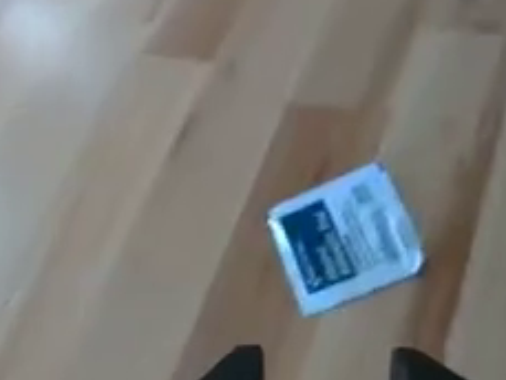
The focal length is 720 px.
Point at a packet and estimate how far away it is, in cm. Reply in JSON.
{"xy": [345, 241], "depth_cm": 26.3}
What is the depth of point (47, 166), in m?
0.318
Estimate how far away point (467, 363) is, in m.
0.229
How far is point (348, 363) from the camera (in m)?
0.238
